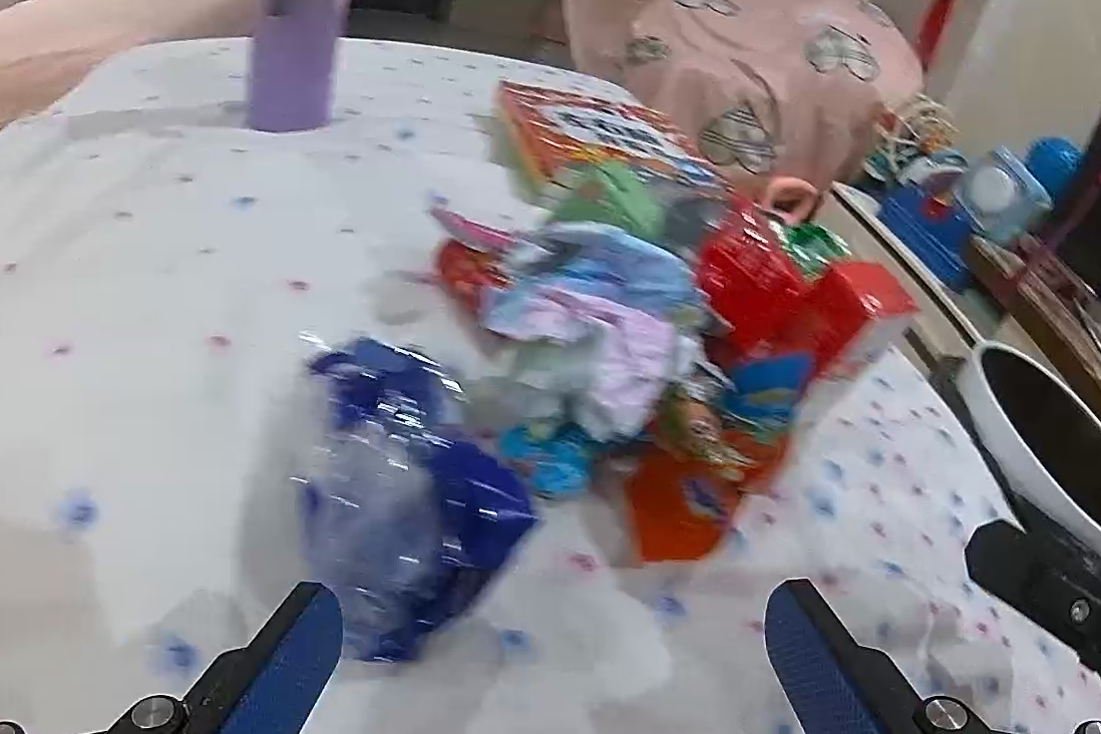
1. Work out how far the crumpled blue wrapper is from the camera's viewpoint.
around 0.145m
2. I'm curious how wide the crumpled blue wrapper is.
around 0.053m
